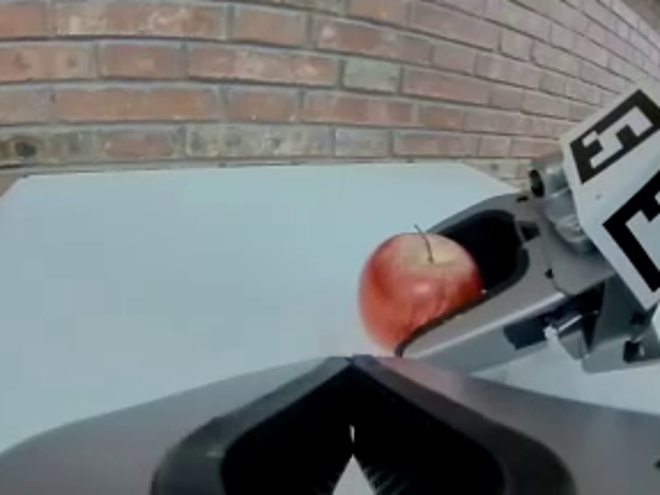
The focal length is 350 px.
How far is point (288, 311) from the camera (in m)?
0.261
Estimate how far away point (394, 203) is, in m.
0.494
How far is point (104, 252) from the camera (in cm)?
28.0
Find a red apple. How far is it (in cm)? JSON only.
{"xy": [417, 279], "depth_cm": 19.9}
